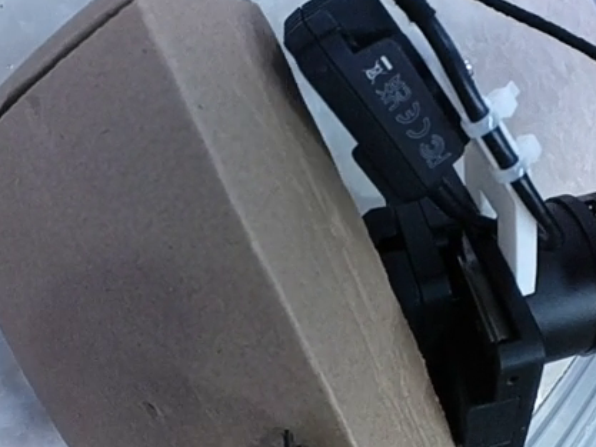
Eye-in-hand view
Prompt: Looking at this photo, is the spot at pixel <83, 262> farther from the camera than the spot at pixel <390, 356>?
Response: No.

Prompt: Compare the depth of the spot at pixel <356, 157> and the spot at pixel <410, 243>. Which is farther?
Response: The spot at pixel <410, 243>.

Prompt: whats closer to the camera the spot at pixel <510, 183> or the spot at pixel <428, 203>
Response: The spot at pixel <510, 183>.

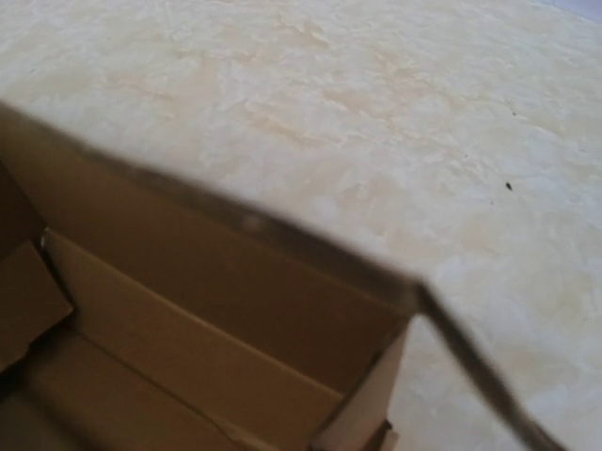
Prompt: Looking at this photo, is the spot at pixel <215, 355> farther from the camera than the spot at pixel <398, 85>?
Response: No.

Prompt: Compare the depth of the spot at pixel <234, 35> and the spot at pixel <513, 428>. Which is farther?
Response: The spot at pixel <234, 35>.

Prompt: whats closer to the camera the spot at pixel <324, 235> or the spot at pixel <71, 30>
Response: The spot at pixel <324, 235>.

